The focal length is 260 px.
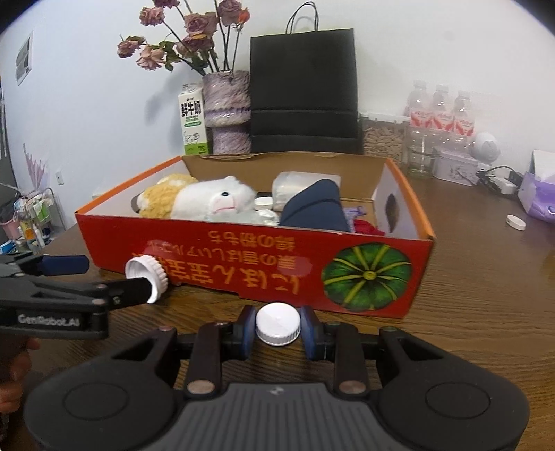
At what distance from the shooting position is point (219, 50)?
0.50m

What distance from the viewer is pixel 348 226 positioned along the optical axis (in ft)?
0.64

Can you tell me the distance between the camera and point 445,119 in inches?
18.58

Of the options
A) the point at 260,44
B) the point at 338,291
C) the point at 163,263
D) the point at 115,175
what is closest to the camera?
the point at 338,291

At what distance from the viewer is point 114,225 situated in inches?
7.73

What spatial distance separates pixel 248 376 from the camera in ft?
0.49

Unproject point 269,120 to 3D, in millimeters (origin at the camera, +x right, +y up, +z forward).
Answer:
(-22, 311, 562)

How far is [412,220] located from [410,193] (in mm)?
39

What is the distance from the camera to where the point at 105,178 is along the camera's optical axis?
3.253 ft

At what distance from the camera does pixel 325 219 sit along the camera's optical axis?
20.1 cm

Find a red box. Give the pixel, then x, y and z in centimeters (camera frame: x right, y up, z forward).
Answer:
(256, 267), at (-1.5, -1.2, 18.0)

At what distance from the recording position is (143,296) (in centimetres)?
15.7

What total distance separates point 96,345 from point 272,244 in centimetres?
16.9

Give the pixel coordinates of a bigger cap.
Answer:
(150, 276)

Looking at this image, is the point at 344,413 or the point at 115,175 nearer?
the point at 344,413

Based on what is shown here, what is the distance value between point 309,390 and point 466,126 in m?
0.70

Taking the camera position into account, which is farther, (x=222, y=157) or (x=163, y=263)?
(x=222, y=157)

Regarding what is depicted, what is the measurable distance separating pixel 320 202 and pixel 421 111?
1.614 feet

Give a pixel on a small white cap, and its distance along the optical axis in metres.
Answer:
(278, 328), 0.119 metres

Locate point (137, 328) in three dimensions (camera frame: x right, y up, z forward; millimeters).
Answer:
(-115, -63, 183)
